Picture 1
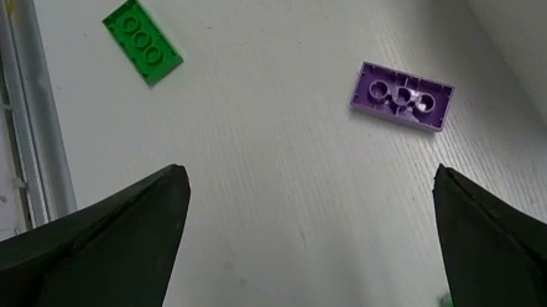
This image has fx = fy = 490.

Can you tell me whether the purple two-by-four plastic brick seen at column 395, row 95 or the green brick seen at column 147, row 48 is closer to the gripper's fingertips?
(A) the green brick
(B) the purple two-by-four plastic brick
B
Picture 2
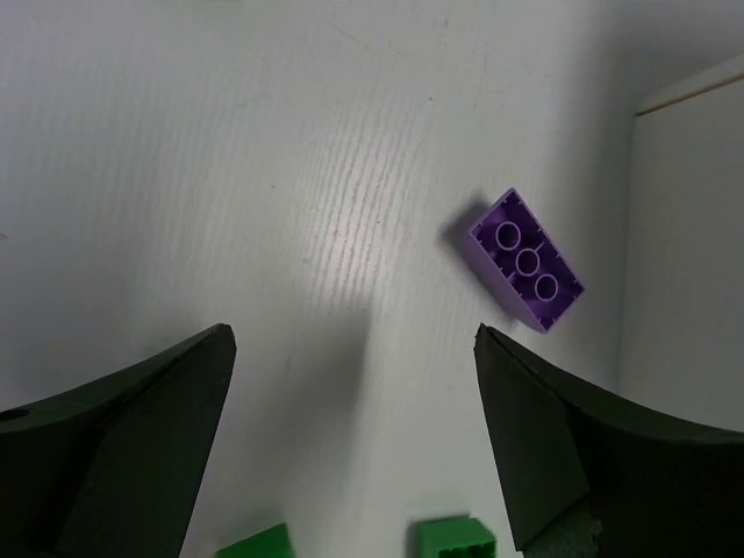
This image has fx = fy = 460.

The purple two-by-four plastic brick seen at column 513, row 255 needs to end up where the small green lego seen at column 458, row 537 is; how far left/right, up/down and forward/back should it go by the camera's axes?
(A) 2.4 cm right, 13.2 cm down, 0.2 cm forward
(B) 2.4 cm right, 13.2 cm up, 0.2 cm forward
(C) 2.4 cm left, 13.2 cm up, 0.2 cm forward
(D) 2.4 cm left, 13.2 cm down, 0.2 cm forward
D
